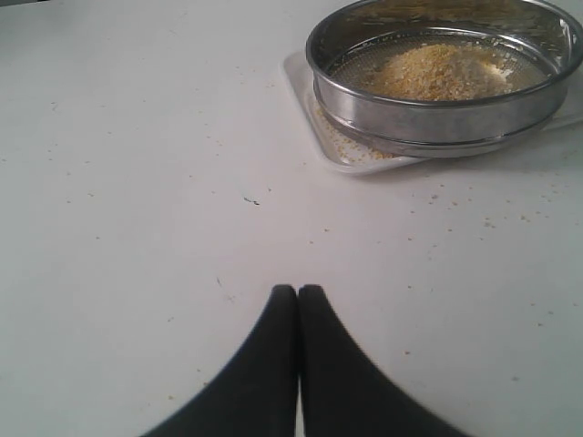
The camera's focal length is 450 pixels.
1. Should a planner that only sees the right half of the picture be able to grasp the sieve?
Yes
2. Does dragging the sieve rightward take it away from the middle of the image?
Yes
